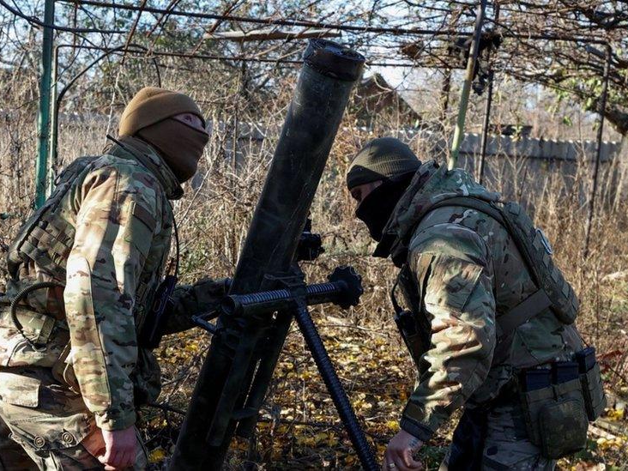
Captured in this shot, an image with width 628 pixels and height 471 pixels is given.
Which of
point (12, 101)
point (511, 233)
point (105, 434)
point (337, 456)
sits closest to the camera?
point (105, 434)

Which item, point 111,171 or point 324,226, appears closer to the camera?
point 111,171

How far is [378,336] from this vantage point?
6.80 meters

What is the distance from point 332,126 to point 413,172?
1.71 ft

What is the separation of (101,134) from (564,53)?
5.08 meters

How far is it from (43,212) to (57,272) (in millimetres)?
238

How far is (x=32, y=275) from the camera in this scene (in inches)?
105

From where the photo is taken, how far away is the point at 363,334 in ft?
23.0

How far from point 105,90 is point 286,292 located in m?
8.97

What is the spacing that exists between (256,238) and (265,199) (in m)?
0.13

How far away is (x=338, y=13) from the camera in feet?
21.0

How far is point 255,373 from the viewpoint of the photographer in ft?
9.39

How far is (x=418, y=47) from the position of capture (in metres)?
7.30

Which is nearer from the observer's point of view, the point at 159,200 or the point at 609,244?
the point at 159,200

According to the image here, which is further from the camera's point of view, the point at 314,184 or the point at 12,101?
the point at 12,101

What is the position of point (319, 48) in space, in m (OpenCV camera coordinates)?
(0.02, -0.59, 2.45)

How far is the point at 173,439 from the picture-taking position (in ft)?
14.4

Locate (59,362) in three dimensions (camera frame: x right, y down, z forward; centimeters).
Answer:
(-88, 44, 261)

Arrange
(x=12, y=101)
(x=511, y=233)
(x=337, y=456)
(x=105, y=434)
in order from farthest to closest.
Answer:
1. (x=12, y=101)
2. (x=337, y=456)
3. (x=511, y=233)
4. (x=105, y=434)

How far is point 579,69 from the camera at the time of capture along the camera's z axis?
890 cm

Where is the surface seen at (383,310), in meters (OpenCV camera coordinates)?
(0.61, 0.67, 6.90)

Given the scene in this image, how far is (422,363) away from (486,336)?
0.85ft

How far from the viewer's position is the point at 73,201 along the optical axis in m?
2.64
